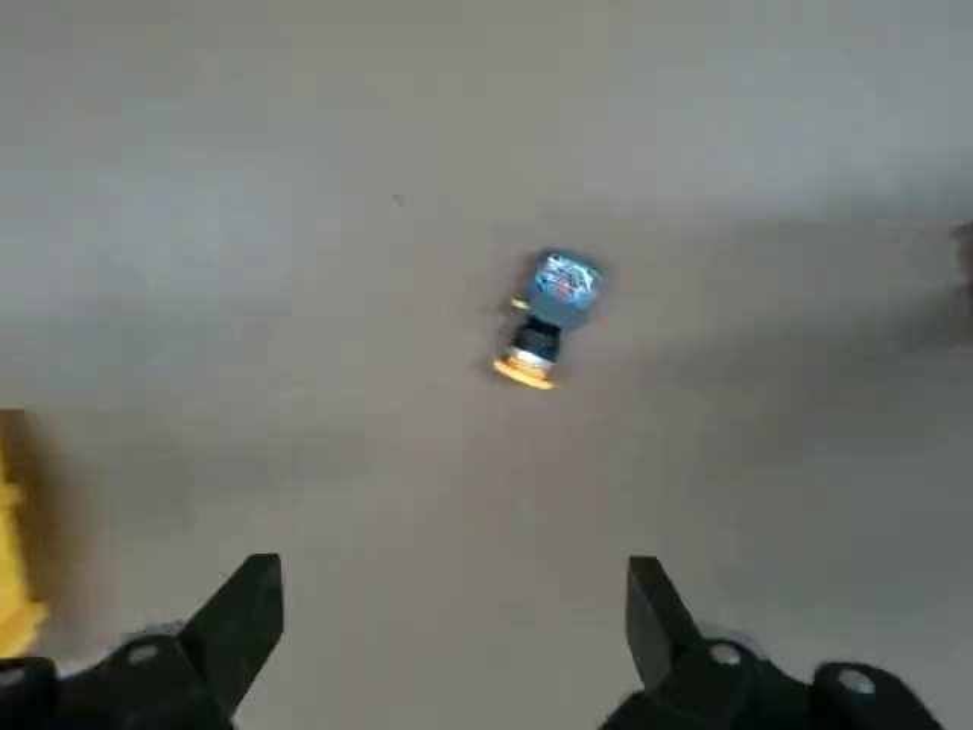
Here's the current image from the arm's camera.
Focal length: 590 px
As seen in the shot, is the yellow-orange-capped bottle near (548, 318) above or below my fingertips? The yellow-orange-capped bottle near (548, 318) appears above the fingertips in the shot.
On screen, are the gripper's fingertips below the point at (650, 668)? No.
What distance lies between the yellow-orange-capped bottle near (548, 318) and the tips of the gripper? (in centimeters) The gap is 20.7 cm.
